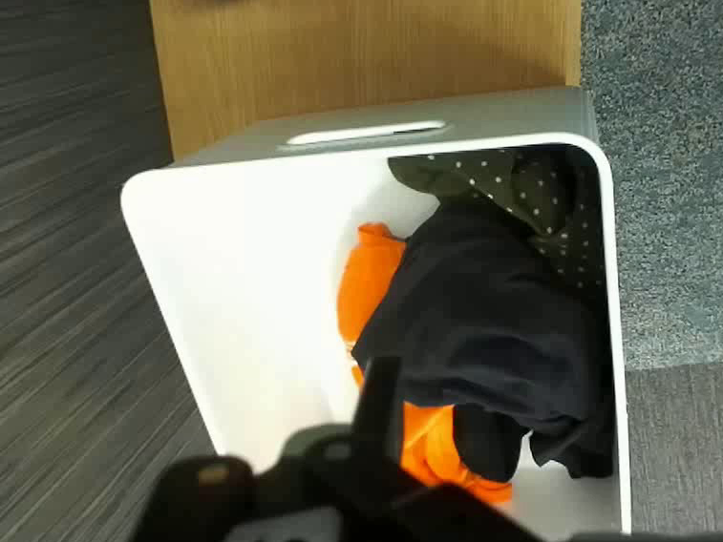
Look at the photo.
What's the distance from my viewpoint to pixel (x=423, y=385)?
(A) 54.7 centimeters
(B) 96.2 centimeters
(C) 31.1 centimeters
(A)
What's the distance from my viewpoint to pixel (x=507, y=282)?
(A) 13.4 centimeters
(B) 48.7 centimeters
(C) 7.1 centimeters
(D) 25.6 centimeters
(B)
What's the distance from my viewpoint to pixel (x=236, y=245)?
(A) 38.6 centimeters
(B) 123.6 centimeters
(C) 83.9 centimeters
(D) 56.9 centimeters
(D)
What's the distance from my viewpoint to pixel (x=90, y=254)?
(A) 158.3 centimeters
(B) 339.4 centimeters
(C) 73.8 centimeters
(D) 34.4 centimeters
(C)
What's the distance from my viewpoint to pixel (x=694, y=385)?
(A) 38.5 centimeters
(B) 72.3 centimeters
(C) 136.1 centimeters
(C)
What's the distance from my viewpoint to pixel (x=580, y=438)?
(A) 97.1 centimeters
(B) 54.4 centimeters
(B)
